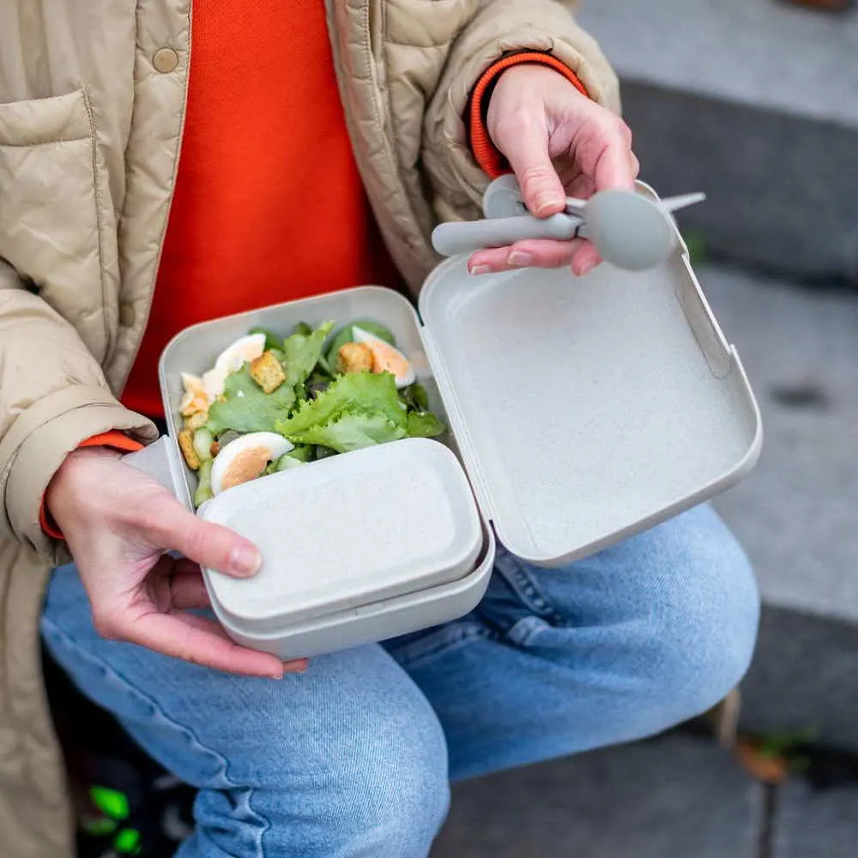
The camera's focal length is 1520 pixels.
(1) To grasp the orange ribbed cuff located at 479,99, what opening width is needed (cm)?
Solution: 7.6 centimeters.
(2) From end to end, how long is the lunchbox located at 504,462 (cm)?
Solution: 33.8 centimeters.
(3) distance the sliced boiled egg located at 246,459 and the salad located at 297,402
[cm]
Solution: 6.2 centimeters.
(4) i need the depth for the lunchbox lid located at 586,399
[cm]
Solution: 91.8 centimeters.
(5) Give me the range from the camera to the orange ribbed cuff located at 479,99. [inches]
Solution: 36.7 inches.
